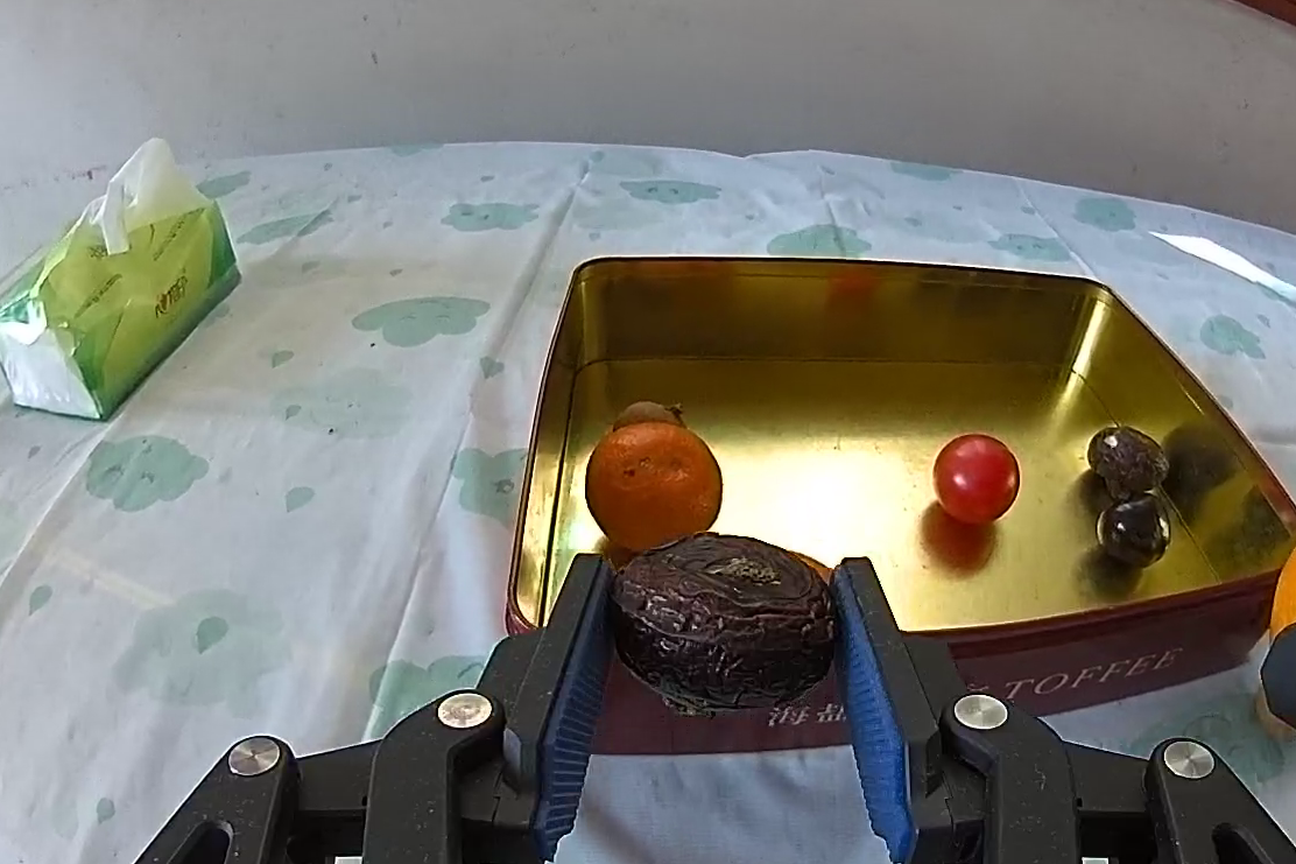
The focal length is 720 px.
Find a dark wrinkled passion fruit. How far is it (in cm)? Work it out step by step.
Pixel: (718, 620)
Edges: (613, 634), (831, 608)
Size in the image = sqrt((831 - 613)^2 + (634 - 608)^2) = 220 px
Physical size: about 3.4 cm
Depth = focal length * physical size / size in the image = 720 * 3.4 / 220 = 11.1 cm
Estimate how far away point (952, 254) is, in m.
0.418
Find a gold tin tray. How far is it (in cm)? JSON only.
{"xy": [829, 379], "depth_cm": 30.0}
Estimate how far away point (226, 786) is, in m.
0.057
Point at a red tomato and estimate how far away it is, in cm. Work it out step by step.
Pixel: (978, 473)
Edges: (976, 434), (976, 524)
Size in the image = 524 - 434 = 90 px
Physical size: about 3.0 cm
Depth = focal length * physical size / size in the image = 720 * 3.0 / 90 = 24.0 cm
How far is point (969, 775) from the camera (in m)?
0.070
